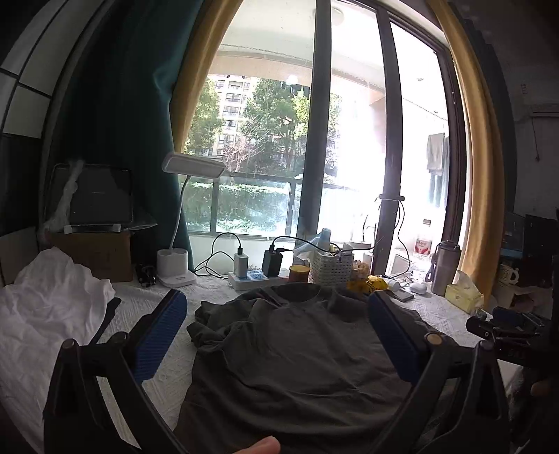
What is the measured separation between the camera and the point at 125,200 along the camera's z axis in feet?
1.442

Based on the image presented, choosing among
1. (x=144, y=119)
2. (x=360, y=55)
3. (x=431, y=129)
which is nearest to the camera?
(x=144, y=119)

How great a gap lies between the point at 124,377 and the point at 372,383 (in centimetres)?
32.9

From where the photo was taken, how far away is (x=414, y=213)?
161.9 centimetres

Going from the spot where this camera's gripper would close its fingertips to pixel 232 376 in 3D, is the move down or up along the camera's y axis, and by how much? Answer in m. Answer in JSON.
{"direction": "down", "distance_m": 0.159}

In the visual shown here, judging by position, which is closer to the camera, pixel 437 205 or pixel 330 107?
pixel 330 107

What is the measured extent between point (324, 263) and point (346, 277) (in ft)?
0.270

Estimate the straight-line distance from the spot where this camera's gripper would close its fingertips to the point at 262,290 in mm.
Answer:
399

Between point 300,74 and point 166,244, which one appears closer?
point 166,244

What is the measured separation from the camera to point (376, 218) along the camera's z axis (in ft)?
2.461

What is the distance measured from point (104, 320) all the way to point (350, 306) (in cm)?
51.1

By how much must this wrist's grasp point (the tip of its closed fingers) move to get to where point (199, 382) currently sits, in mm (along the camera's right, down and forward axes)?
(-100, 160, 84)

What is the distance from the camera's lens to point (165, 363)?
0.803 feet

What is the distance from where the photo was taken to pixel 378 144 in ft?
2.336

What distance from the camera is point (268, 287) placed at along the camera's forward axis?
527 millimetres

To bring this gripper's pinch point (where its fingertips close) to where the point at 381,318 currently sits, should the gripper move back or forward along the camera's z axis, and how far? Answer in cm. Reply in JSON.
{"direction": "back", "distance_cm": 4.3}

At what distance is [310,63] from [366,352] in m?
0.883

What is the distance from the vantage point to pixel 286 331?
14.90 inches

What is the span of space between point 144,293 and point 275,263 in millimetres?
353

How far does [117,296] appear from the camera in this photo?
14.32 inches

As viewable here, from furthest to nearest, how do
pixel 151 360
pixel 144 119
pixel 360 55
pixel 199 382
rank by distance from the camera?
pixel 360 55, pixel 144 119, pixel 199 382, pixel 151 360

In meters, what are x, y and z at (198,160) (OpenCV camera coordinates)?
(-0.166, -0.152, 0.417)

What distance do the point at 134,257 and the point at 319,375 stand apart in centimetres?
55.1

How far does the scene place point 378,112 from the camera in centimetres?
68.3

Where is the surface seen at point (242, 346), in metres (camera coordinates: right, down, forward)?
(-0.052, 0.172, 0.287)

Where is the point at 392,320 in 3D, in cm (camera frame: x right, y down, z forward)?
(5.0, 3.8, 7.7)
